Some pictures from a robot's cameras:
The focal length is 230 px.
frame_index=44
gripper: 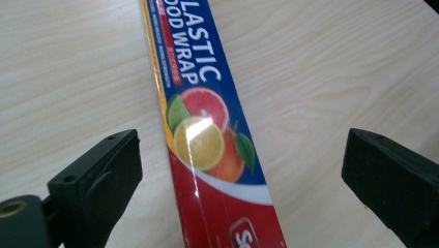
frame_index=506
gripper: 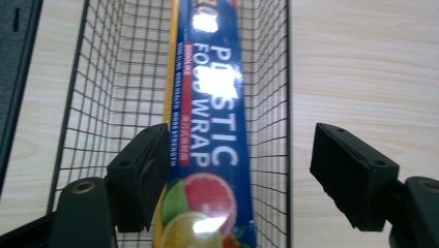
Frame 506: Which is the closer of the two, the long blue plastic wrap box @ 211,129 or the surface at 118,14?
Between the surface at 118,14 and the long blue plastic wrap box @ 211,129, the nearer to the camera turns out to be the long blue plastic wrap box @ 211,129.
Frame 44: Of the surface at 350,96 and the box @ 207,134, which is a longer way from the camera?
Seen from the camera, of the surface at 350,96 and the box @ 207,134 the further one is the surface at 350,96.
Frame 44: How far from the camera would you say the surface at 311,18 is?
The scene depth at the surface at 311,18 is 25.9 cm.
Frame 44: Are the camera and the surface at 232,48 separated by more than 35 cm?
No
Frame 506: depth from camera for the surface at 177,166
Relative to the camera, the surface at 177,166 sits at a depth of 11.7 cm.
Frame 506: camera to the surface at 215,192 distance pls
As far as I can tell, the surface at 215,192 is 11.7 cm from the camera.
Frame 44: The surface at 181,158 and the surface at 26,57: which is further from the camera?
Of the surface at 181,158 and the surface at 26,57, the one sitting further away is the surface at 26,57.
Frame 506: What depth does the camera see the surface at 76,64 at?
The surface at 76,64 sits 15.0 cm from the camera.
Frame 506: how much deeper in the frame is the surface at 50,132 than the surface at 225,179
Taking the surface at 225,179 as the reference, the surface at 50,132 is farther away by 8.8 cm.
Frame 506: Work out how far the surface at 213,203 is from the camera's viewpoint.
Looking through the camera, the surface at 213,203 is about 11.5 cm away.
